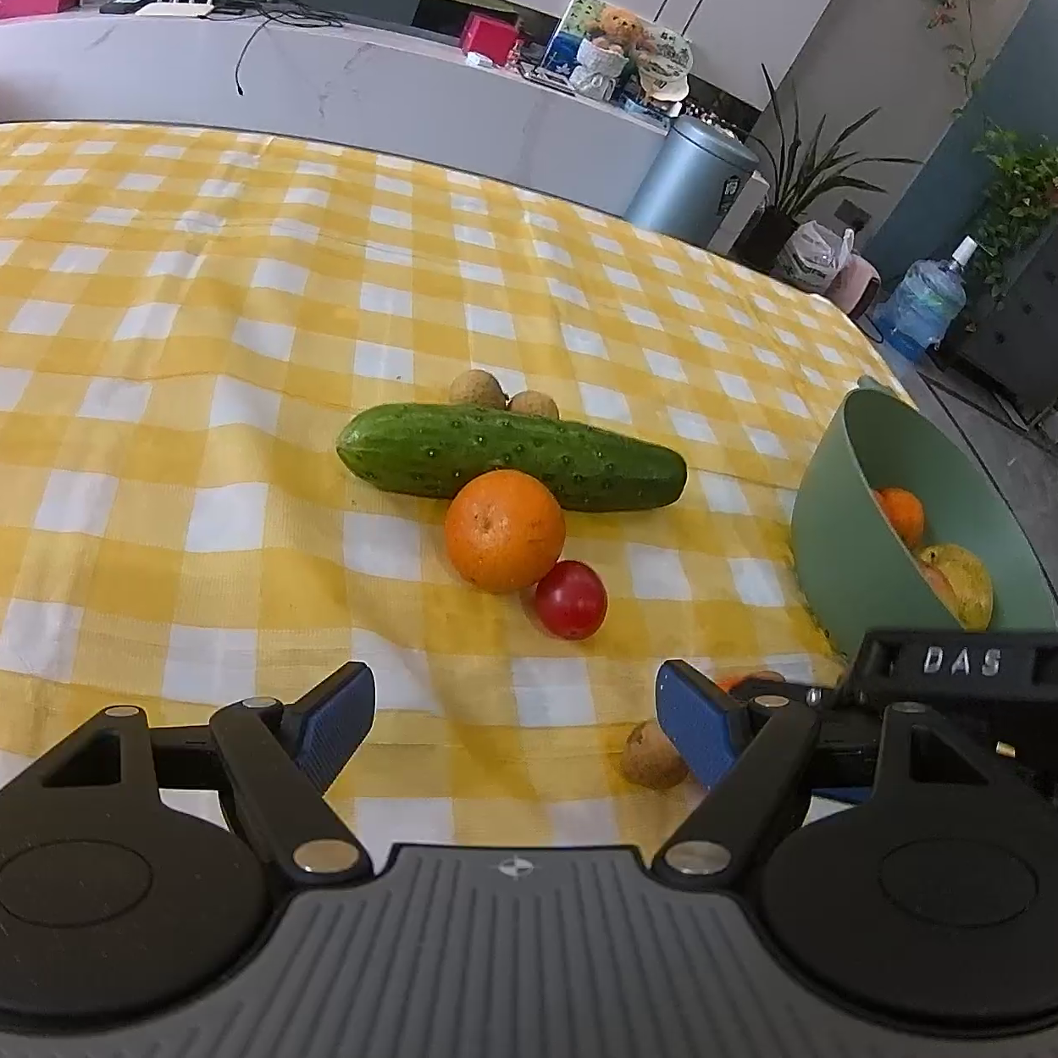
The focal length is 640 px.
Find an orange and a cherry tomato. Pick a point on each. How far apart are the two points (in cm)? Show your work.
Orange: at (504, 531), depth ≈ 21.6 cm
Cherry tomato: at (571, 598), depth ≈ 22.5 cm
Gap in the image plane ≈ 3.4 cm
Depth gap = 22.5 − 21.6 = 0.9 cm
Total distance = √(gap in the image plane² + depth gap²) = √(3.4² + 0.9²) = 3.5 cm
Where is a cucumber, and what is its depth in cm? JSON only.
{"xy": [512, 456], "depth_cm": 24.2}
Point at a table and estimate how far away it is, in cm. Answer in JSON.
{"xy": [87, 312], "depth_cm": 24.3}
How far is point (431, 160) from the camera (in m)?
1.45
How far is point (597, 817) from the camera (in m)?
0.20
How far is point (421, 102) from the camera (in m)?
1.31
